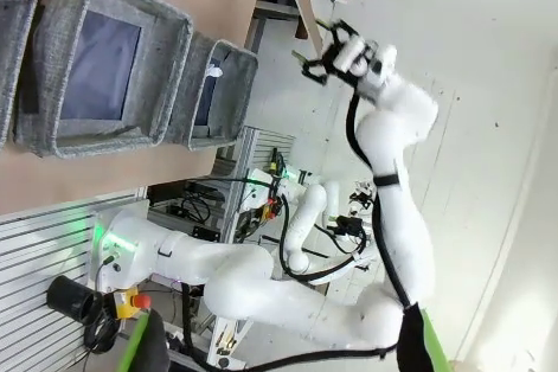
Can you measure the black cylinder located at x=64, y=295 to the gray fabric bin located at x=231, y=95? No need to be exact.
24 inches.
